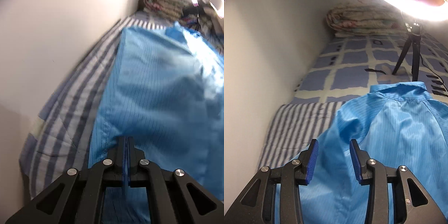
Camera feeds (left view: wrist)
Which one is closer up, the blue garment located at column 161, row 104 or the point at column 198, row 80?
the blue garment located at column 161, row 104
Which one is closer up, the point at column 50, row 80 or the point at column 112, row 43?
the point at column 50, row 80
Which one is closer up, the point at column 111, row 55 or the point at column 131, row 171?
the point at column 131, row 171
